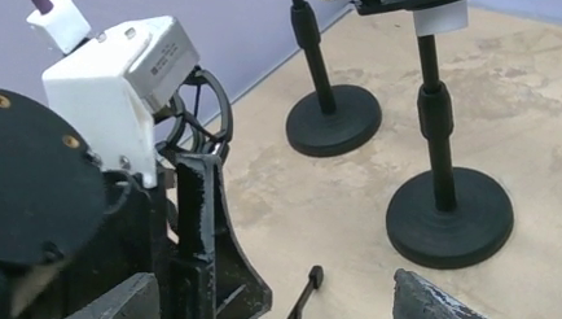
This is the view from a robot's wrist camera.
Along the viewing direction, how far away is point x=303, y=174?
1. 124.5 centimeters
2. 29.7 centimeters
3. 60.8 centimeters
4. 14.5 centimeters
3
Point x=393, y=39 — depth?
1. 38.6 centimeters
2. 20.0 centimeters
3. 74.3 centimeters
3
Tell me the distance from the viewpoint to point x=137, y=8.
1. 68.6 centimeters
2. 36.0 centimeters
1
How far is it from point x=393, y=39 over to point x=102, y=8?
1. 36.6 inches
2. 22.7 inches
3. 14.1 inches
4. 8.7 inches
3
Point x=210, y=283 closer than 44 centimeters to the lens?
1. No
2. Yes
2
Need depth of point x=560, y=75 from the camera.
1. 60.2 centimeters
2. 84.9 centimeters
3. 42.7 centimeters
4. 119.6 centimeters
1
